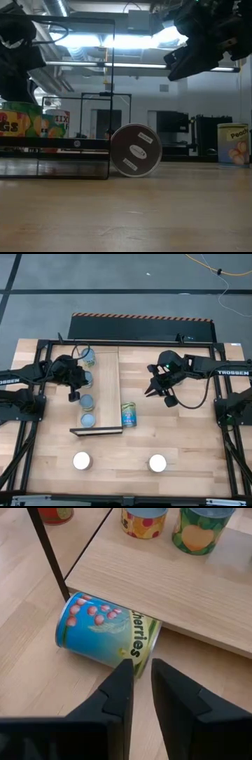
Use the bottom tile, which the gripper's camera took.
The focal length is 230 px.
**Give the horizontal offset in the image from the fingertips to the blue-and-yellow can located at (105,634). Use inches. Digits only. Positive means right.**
-1.1

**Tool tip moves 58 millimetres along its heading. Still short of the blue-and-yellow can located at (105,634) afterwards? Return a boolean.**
True

